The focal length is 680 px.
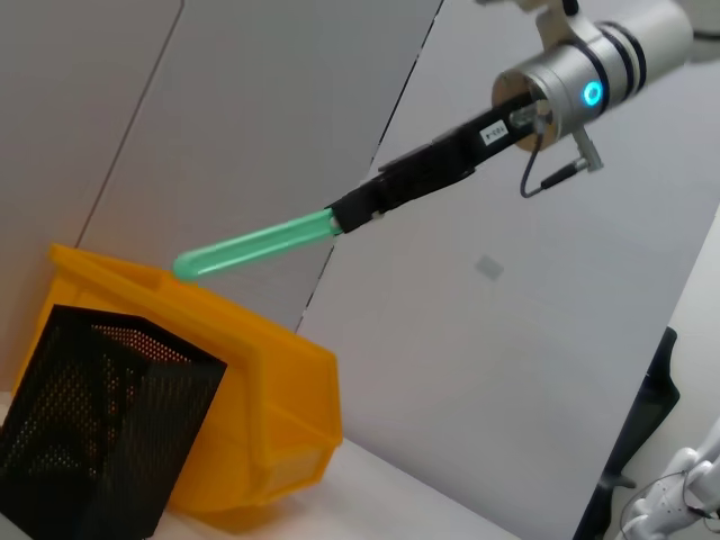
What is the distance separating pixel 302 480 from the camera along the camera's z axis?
508 millimetres

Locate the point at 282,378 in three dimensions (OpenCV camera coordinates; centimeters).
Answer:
(-5.7, 8.7, 56.6)

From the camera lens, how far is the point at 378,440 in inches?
33.81

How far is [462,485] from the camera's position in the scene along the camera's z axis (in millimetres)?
826

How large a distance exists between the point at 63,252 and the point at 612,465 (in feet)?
7.646

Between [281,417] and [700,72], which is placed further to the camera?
[700,72]

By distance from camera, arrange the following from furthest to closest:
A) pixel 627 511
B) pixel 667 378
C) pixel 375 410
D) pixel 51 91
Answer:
pixel 667 378, pixel 627 511, pixel 375 410, pixel 51 91

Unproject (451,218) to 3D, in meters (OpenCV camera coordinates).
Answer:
(0.125, -0.068, 0.861)

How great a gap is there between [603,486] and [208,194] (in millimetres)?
1994

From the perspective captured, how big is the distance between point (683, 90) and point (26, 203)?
71.2cm

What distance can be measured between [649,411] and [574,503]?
5.944ft

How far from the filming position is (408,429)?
85.1 centimetres

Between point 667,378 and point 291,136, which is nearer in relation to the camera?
point 291,136

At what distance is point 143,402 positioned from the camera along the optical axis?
34.4 centimetres

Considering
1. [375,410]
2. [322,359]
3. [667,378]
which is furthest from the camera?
[667,378]

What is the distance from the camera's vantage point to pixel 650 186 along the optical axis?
80.3 cm

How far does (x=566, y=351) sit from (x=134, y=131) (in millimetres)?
543

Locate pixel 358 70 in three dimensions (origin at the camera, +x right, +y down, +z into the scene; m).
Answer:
(0.007, -0.228, 0.774)

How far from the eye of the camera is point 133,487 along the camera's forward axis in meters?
0.365

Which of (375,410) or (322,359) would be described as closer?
(322,359)

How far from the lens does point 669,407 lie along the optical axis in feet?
7.901

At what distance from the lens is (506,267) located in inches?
33.01

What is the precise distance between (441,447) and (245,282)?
1.033ft
